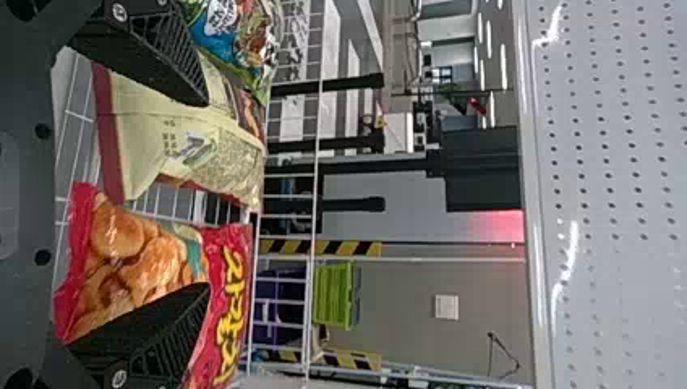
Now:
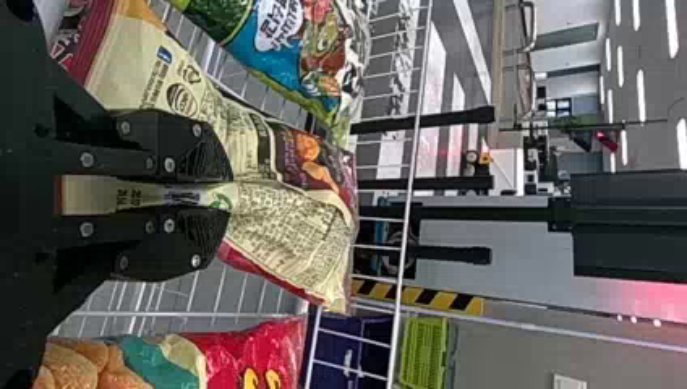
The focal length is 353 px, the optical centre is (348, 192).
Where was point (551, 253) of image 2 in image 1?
[429, 196]
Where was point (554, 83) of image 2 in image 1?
[439, 52]
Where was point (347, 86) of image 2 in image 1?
[268, 60]
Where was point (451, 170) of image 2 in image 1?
[349, 133]
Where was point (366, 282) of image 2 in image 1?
[277, 241]
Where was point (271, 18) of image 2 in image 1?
[216, 14]
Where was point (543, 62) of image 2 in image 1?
[428, 31]
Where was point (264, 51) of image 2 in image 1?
[210, 35]
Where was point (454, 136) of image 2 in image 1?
[351, 101]
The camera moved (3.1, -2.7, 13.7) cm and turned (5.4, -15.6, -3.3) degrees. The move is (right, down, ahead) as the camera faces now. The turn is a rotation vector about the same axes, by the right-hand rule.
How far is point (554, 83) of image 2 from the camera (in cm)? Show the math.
In image 1: (439, 52)
Lens distortion: small
Without the rotation = (439, 52) rotated by (-5.4, 15.6, 3.3) degrees = (555, 84)
Shift in x = 555 - 554 = 1 px, too small to triangulate
Depth by eye ≈ 870.3 cm
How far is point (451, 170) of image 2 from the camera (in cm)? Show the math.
In image 1: (349, 133)
Lens distortion: small
Without the rotation = (349, 133) rotated by (-5.4, 15.6, 3.3) degrees = (450, 168)
Shift in y = 168 - 170 = -2 px, too small to triangulate
Depth by eye ≈ 419.5 cm
